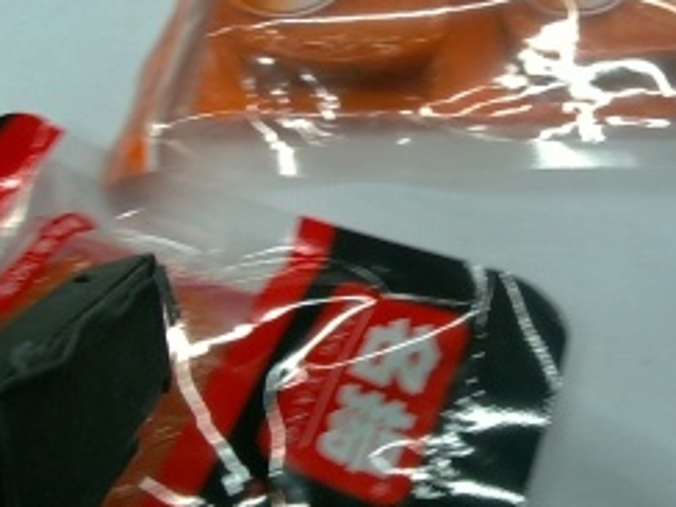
The camera's distance to the red-and-black pouch at (x=372, y=419) comes out to 12 cm.
The camera is separated from the large orange-and-red snack pack at (x=441, y=20) by 17 cm.
The large orange-and-red snack pack at (x=441, y=20) and the red-and-black pouch at (x=372, y=419) are 11 cm apart.
The z-distance from the camera to pixel (x=256, y=308) is 13 cm.
The depth of pixel (x=331, y=469) is 12 cm.
Looking at pixel (x=117, y=361) and pixel (x=486, y=192), the one further back is pixel (x=486, y=192).
Of pixel (x=444, y=106) and pixel (x=106, y=317), the one nearer the lens is pixel (x=106, y=317).
